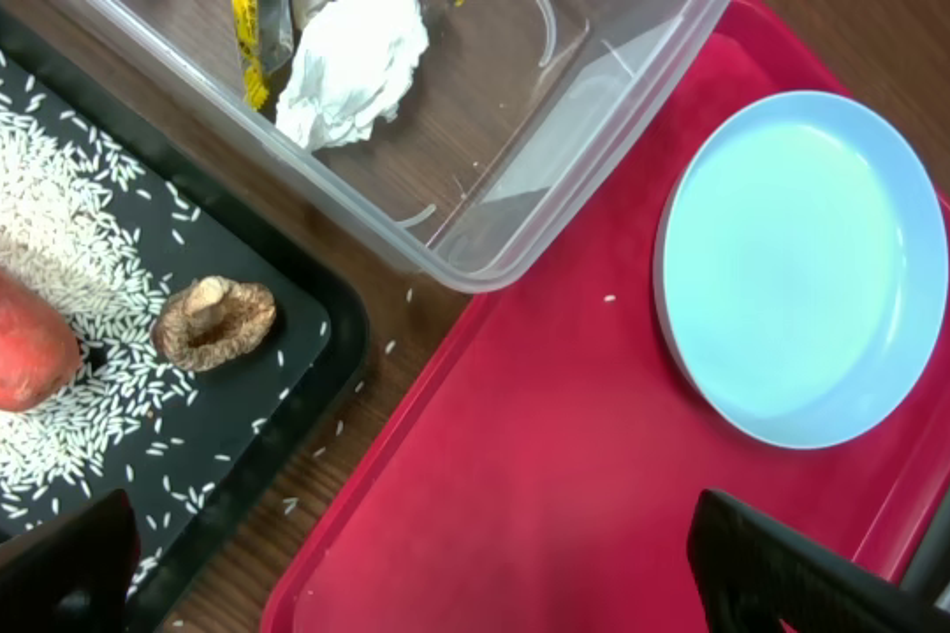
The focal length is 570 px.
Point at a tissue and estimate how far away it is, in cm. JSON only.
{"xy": [365, 43], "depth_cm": 22.5}
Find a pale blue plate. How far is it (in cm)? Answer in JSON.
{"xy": [801, 254], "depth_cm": 31.5}
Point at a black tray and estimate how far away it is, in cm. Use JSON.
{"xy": [238, 248], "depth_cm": 24.2}
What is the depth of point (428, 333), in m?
0.27
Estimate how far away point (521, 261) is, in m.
0.17
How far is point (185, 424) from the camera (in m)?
0.24
